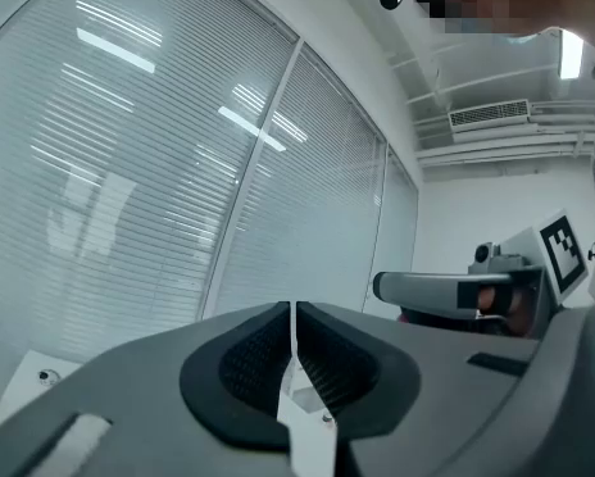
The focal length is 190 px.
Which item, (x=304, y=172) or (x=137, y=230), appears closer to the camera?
(x=137, y=230)

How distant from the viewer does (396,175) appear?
1.594 m

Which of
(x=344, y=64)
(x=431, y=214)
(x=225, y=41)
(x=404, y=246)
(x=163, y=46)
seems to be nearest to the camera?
(x=163, y=46)

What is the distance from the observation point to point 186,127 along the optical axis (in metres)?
0.494

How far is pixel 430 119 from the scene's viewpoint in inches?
70.85

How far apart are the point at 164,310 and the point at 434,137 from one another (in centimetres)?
305.2

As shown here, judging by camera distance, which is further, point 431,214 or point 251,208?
point 431,214

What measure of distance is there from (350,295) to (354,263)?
0.665 feet

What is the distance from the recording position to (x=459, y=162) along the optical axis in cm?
175.3

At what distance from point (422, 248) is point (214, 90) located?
242.1 cm

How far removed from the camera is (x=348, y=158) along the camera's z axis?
3.504ft

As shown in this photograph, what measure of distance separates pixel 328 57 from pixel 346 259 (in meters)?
1.239

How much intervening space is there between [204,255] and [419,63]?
7.814 feet

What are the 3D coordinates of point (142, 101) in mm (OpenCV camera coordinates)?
(-460, -391, 385)

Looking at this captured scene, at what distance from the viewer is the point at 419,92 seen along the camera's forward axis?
1.701m

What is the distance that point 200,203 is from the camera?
568mm

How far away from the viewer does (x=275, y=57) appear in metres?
0.662

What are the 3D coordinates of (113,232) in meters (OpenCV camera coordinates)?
(-0.494, 0.002, 0.400)

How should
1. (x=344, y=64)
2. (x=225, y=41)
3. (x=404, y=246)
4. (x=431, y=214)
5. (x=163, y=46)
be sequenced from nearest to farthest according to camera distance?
(x=163, y=46) → (x=225, y=41) → (x=344, y=64) → (x=404, y=246) → (x=431, y=214)

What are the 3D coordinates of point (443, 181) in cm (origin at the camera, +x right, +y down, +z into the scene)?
(188.3, -67.3, 210.0)

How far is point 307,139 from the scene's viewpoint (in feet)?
2.746

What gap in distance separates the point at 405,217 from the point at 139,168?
6.736 feet

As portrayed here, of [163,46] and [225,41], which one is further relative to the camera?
[225,41]
